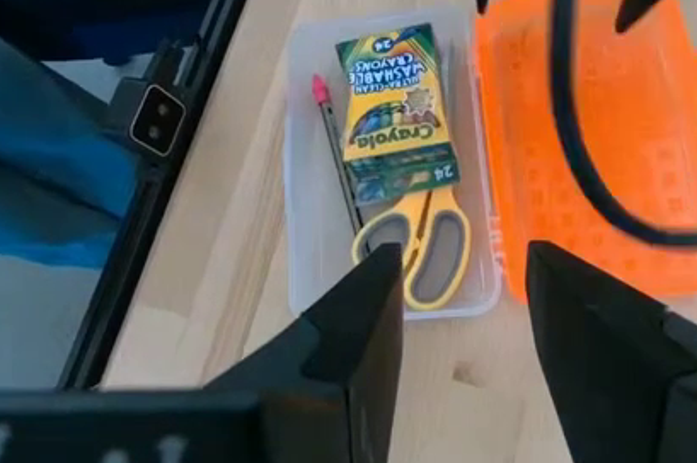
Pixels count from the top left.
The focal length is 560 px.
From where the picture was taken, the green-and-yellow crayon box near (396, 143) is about 0.364 m away.
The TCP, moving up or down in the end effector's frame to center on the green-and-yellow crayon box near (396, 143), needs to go 0.052 m down.
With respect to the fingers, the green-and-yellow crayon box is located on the left.
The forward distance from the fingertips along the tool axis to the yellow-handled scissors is 0.249 m.
